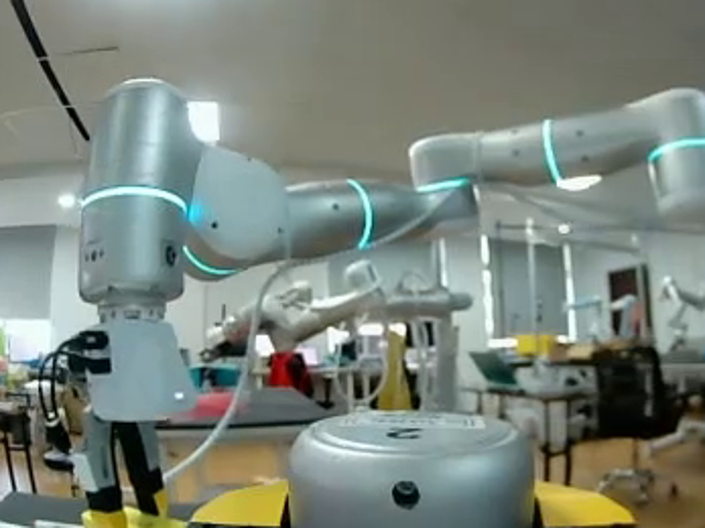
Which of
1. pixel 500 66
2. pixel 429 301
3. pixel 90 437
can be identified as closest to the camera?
pixel 90 437

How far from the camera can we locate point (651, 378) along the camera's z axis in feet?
6.543

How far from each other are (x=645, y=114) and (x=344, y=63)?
7.631 ft

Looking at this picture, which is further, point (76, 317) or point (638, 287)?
point (638, 287)

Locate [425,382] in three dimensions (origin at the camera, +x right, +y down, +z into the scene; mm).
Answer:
(374, 619, 2161)

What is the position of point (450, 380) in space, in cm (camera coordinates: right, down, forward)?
(49.4, 60.0, 211.4)

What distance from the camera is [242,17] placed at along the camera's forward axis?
6.606 feet

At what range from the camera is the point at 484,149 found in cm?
62.2

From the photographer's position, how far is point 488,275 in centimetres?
475.3

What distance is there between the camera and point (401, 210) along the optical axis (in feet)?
1.999

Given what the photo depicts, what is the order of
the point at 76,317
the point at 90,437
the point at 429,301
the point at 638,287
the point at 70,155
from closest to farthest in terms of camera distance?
the point at 90,437 → the point at 429,301 → the point at 70,155 → the point at 76,317 → the point at 638,287

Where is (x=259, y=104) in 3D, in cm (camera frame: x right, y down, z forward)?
(-69.7, -114.5, 291.5)

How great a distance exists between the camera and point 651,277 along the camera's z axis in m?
4.410

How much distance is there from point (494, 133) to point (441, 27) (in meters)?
1.865

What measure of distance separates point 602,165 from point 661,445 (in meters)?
3.282

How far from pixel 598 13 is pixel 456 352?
202.3cm

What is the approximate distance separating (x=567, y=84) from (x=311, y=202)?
8.875ft

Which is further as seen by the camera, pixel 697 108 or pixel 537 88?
pixel 537 88

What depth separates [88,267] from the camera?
297 millimetres

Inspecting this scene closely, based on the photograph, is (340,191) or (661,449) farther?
(661,449)

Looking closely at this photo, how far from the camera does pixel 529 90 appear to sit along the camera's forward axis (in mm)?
2623

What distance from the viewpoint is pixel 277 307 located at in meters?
1.620

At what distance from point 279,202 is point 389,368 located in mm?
3629
